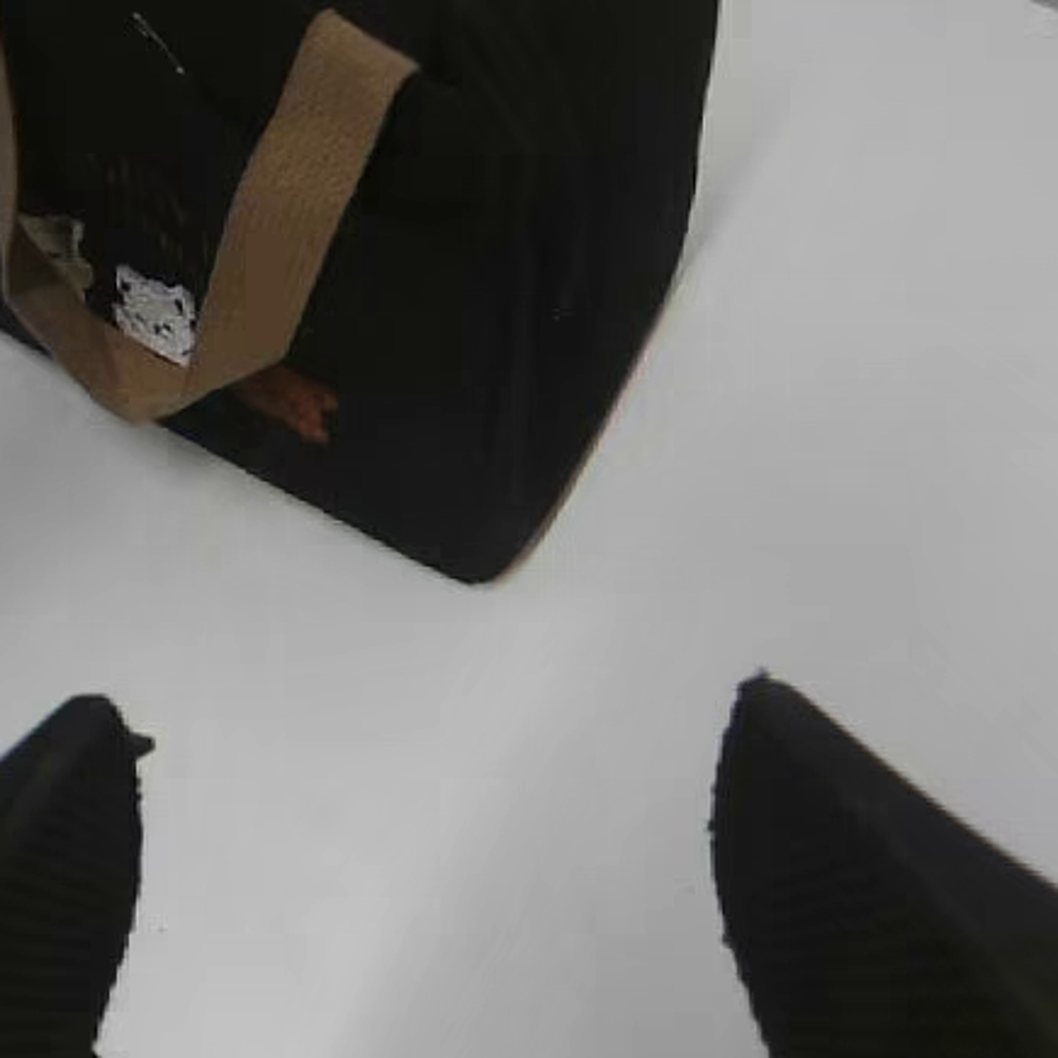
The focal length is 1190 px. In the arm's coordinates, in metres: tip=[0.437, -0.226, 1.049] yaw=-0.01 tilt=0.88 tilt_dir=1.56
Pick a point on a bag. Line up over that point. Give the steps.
Bag: pixel (317, 246)
Going straight down, the gripper lands at: (420, 1011)
Offset right in the picture ≈ -0.025 m
Offset up in the picture ≈ 0.171 m
Picture right, in the arm's axes = (cos(yaw), sin(yaw)) = (cos(-0.01), sin(-0.01)) = (1.000, -0.010)
Picture up, in the arm's axes = (-sin(yaw), cos(yaw)) = (0.010, 1.000)
Move = offset right * picture right + offset up * picture up = -0.025 * (1.000, -0.010) + 0.171 * (0.010, 1.000) = (-0.023, 0.171) m
Target = tip + move = (0.437, -0.226) + (-0.023, 0.171) = (0.414, -0.055) m
Distance to move = sqrt((-0.023)^2 + 0.171^2) = 0.173 m
Lined up to begin with (within 0.02 m)? 0.173 >= 0.02, so no
